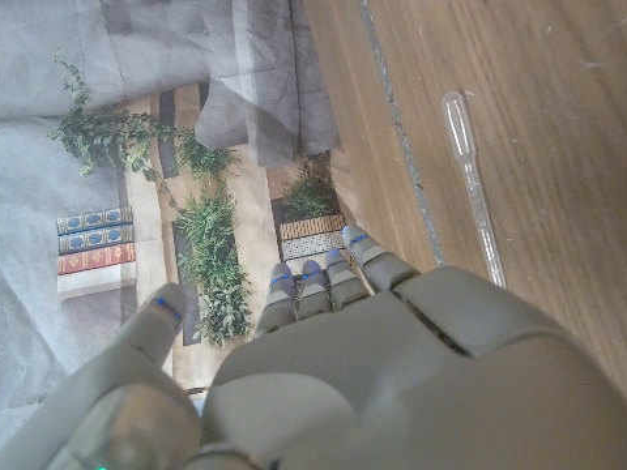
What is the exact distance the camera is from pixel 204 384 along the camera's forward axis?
0.470m

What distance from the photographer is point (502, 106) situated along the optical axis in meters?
0.153

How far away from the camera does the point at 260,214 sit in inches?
20.16

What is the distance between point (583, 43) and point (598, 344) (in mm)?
113

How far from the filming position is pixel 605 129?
0.362 feet

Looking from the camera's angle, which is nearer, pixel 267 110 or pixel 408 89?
pixel 408 89

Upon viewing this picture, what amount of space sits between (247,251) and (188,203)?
0.442 ft

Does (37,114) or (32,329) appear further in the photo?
(37,114)

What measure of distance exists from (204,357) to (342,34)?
488mm

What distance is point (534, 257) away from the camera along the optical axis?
156 millimetres

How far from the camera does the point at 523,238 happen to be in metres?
0.161

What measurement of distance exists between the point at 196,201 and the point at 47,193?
0.929 ft

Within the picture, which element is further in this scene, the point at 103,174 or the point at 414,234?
the point at 103,174

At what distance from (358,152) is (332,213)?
0.118 metres

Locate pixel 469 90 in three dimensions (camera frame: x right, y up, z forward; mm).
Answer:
(90, 77, 175)

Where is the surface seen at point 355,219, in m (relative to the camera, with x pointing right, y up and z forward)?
(0.076, 0.025, 0.537)

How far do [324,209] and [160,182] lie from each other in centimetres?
30.0

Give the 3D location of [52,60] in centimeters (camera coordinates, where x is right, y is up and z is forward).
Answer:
(-52.7, 32.3, 57.6)

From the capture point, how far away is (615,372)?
128 millimetres

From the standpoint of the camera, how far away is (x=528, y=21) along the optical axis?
129mm

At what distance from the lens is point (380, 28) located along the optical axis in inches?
10.58

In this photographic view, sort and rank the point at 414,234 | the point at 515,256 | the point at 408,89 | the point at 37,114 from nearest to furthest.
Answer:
the point at 515,256 → the point at 408,89 → the point at 414,234 → the point at 37,114

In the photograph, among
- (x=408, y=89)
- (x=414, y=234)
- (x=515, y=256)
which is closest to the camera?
(x=515, y=256)
